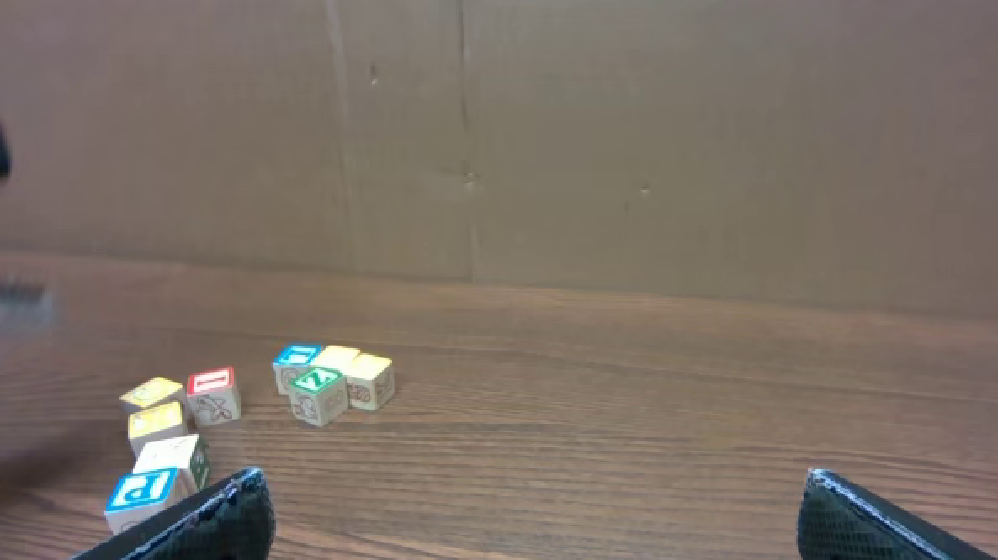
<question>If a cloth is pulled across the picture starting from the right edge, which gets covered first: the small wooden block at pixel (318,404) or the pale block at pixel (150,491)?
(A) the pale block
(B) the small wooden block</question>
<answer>B</answer>
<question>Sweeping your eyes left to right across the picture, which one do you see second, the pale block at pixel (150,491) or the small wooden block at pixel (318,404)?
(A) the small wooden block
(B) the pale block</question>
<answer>A</answer>
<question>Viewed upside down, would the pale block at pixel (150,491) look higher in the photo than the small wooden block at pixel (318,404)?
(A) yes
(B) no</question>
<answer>A</answer>
